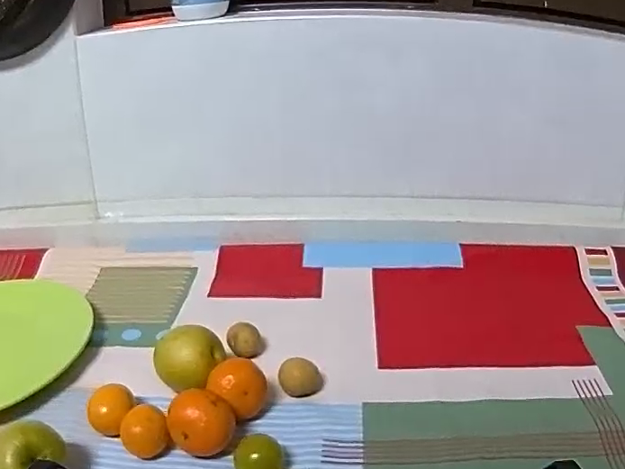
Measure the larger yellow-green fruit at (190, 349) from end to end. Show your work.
Actual span ≈ 4.7 cm
Endpoints: (165, 383), (207, 328)
Span in pixels = sqrt((207 - 165)^2 + (383 - 328)^2) = 69 px
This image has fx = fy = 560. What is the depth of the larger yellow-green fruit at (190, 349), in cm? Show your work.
Distance = focal length * actual span / span in pixels = 560 * 4.7 / 69 = 38.1 cm
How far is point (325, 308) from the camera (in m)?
0.490
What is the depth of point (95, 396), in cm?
34.4
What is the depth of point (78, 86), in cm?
52.3
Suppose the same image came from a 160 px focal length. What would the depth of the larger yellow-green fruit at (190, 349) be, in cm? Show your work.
Distance = focal length * actual span / span in pixels = 160 * 4.7 / 69 = 10.9 cm
